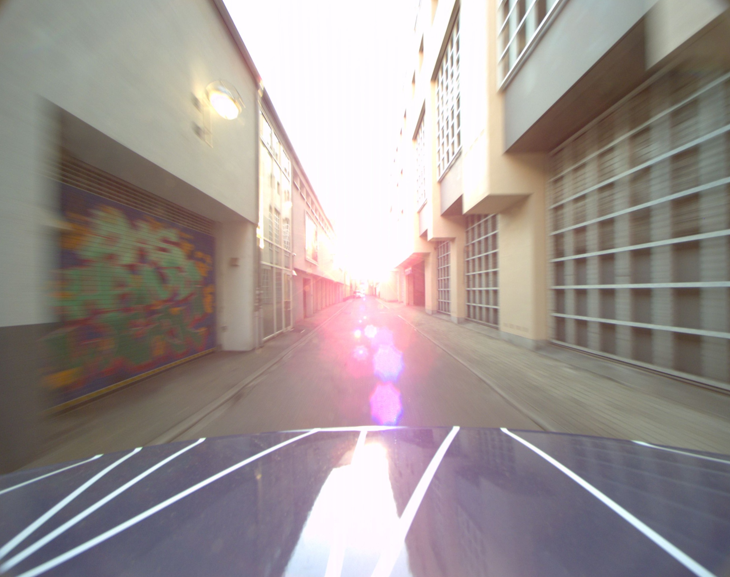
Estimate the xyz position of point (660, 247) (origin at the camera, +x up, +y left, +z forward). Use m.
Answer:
(0.57, -4.15, 3.80)

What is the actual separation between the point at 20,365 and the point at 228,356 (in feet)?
15.8

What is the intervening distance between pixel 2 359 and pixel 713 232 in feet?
24.1

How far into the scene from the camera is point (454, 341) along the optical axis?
8.43 meters

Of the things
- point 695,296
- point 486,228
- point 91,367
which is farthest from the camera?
point 486,228

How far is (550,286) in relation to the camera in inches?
241

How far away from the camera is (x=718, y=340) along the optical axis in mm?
3193

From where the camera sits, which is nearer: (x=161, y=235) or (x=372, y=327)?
(x=161, y=235)

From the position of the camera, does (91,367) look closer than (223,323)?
Yes

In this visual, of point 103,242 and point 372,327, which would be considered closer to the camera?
point 103,242

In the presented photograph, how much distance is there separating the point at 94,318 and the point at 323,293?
21134 mm

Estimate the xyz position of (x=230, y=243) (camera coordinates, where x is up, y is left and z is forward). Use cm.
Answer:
(115, 347, 699)

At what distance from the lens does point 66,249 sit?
136 inches

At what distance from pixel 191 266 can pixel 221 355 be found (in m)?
2.43

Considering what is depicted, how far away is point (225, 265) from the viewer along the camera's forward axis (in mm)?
7047

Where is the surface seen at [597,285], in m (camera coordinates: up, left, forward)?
(0.05, -4.23, 4.91)

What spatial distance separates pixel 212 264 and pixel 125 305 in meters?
2.66

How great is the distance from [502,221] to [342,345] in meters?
5.85

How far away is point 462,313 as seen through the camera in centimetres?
1131

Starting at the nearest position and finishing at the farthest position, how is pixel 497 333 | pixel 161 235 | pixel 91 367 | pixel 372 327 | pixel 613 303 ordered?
pixel 91 367 < pixel 613 303 < pixel 161 235 < pixel 497 333 < pixel 372 327

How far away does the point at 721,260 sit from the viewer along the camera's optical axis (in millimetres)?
3192

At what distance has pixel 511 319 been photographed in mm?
7077

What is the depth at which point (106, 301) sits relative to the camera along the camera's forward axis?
4.07 meters
